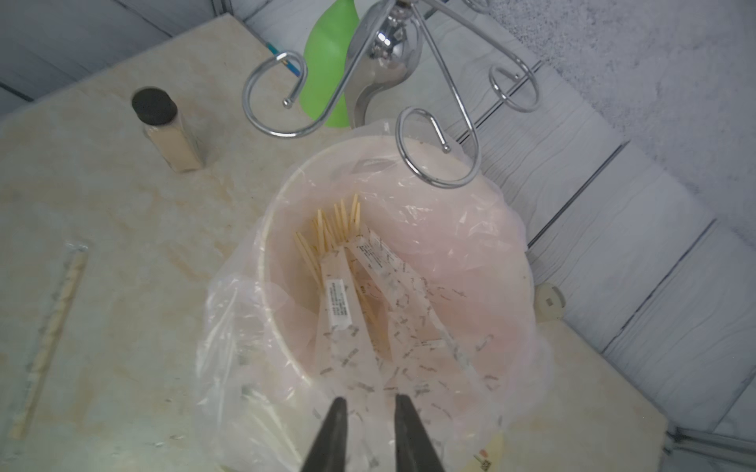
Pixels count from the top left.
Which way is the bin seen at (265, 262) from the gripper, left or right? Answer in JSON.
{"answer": "left"}
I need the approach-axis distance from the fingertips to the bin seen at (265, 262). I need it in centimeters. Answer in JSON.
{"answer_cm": 7.6}
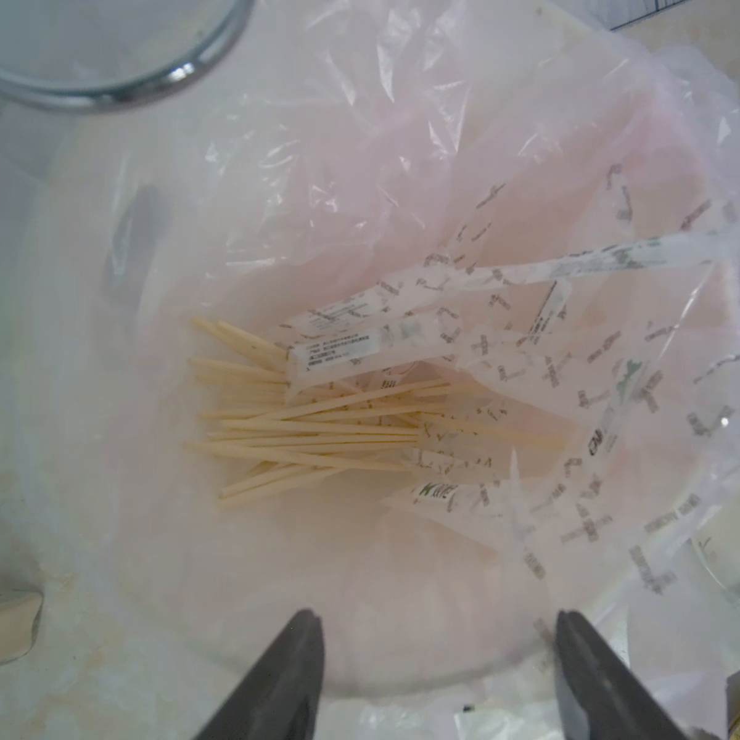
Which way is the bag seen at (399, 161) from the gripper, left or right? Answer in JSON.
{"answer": "left"}
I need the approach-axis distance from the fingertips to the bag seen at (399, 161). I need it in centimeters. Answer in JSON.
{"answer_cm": 13.3}
